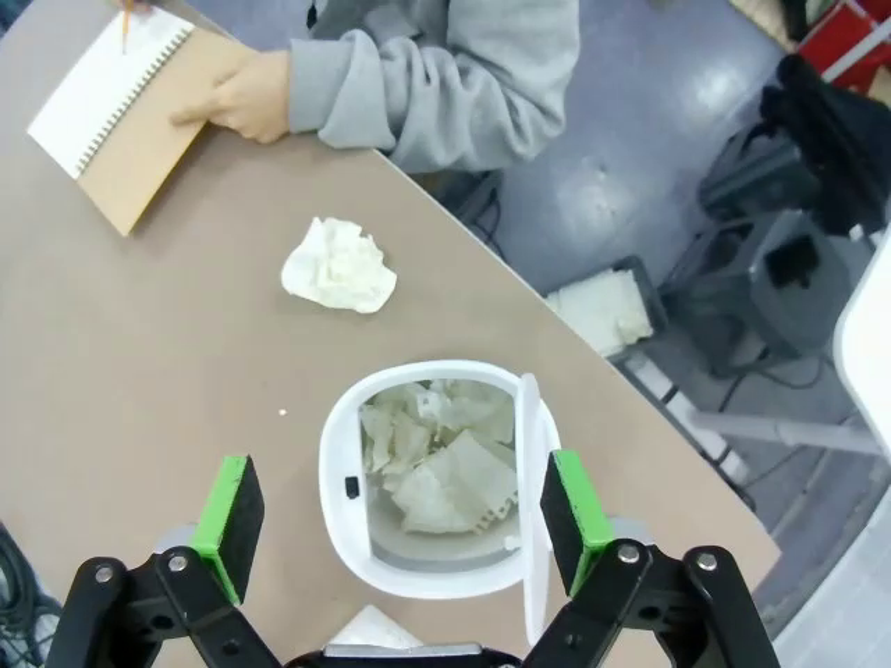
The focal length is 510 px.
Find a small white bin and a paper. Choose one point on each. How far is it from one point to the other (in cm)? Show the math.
Small white bin: pixel (419, 564), depth: about 29.2 cm
Paper: pixel (336, 270), depth: about 38.3 cm
Difference in the image plane: about 20.4 cm
Depth difference = 38.3 - 29.2 = 9.1 cm
Straight-line distance = sqrt(difference in the image plane^2 + depth difference^2) = sqrt(20.4^2 + 9.1^2) = 22.3 cm
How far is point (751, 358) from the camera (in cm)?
127.5
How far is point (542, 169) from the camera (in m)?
1.305
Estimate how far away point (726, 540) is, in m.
0.390
